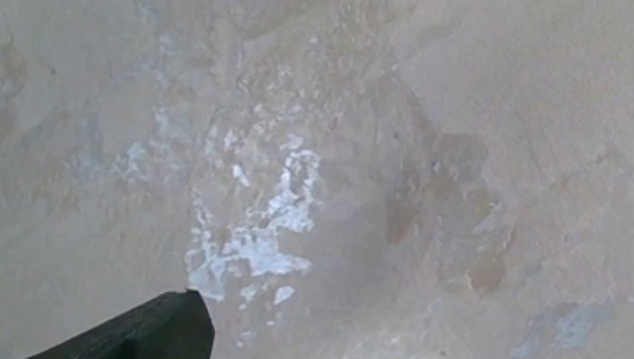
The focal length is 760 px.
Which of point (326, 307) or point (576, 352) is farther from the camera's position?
point (326, 307)

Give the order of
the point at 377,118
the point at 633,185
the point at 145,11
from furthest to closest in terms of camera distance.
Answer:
the point at 145,11, the point at 377,118, the point at 633,185

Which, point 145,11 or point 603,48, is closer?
point 603,48

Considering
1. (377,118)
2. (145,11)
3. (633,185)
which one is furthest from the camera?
(145,11)

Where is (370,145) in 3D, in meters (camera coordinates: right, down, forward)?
(0.020, -0.012, 0.278)

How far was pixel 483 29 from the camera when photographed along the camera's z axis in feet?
0.88

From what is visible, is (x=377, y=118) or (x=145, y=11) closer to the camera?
(x=377, y=118)

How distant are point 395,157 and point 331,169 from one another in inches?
0.93

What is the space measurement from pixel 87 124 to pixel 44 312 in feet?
0.24

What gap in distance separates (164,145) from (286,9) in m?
0.07

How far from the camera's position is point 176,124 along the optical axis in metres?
0.29

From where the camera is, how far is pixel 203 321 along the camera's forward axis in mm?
155

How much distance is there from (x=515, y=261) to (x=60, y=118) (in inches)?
6.98

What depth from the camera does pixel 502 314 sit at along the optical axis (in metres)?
0.27

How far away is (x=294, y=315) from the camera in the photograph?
11.15 inches

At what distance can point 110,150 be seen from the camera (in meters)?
0.30

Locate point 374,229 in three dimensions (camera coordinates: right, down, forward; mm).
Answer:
(21, 18, 277)

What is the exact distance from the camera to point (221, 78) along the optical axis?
29.1 cm

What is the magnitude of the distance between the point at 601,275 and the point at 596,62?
0.08 meters

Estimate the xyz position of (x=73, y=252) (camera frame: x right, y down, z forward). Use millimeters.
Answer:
(-88, 27, 304)

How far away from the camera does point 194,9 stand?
11.59 inches

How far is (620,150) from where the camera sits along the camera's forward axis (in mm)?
256

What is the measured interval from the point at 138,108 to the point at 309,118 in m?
0.06
